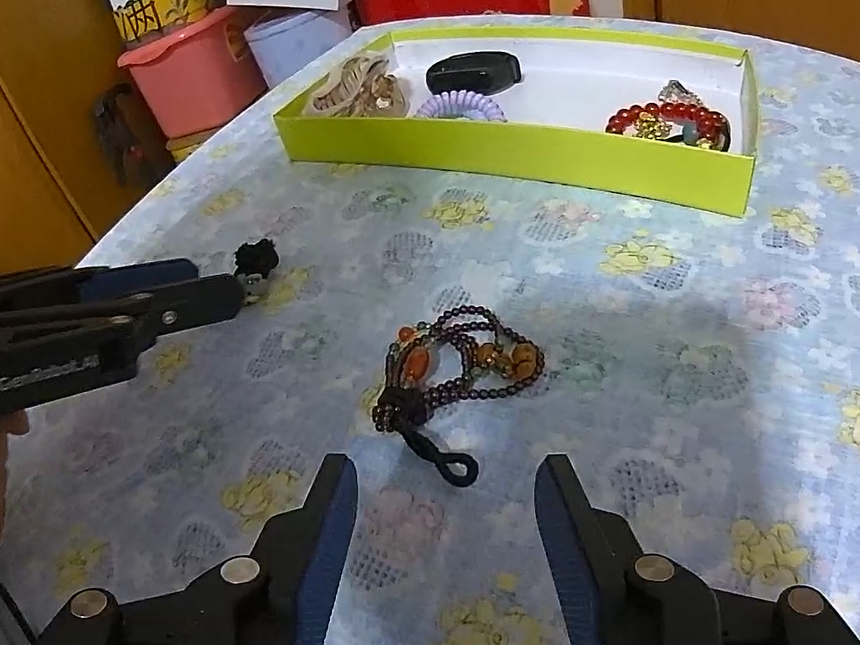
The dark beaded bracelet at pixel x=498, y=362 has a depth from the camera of 18.0 cm.
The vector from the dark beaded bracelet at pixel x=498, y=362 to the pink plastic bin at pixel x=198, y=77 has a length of 88.2 cm.
